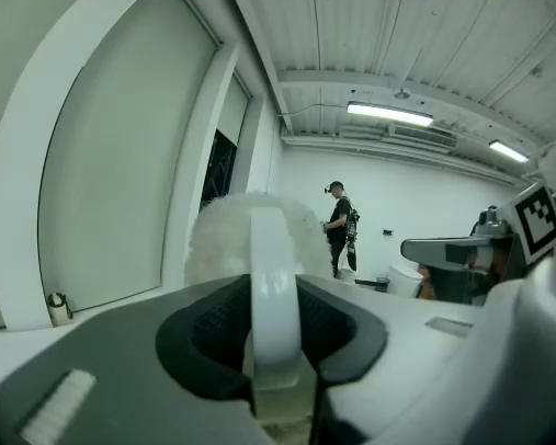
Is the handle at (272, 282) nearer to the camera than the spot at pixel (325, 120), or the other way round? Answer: The handle at (272, 282)
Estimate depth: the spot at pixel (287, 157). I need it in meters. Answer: About 3.137 m
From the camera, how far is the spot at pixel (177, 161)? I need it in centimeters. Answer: About 100.9 cm
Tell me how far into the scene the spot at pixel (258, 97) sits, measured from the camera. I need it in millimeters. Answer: About 1755 mm
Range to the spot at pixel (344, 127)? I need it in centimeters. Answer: About 253.0 cm
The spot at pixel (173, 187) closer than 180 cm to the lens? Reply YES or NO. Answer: YES
